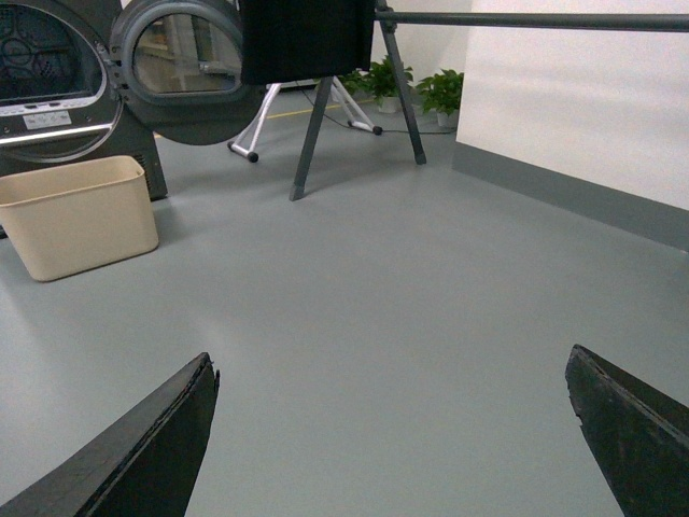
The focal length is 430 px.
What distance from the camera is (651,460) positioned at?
0.245ft

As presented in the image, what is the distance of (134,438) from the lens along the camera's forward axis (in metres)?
0.07

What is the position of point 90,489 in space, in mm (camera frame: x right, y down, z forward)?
(-37, 33, 61)

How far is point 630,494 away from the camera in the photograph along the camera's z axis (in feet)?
0.26

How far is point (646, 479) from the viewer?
0.250 feet

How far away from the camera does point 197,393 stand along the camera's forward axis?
8.8 cm

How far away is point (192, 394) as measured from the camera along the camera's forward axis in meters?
0.09

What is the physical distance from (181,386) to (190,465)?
1.7cm

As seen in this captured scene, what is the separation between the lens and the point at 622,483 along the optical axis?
82mm

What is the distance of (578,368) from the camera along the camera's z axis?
9.5 centimetres

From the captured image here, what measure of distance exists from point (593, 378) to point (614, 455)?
0.58 inches

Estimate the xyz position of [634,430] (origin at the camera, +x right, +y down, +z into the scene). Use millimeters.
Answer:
(53, 31, 78)

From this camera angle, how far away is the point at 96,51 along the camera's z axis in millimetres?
1270

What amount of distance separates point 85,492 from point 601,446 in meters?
0.09

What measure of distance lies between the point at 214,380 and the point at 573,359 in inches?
3.31

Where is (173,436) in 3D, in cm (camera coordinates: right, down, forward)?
(-3.2, 3.2, 7.9)
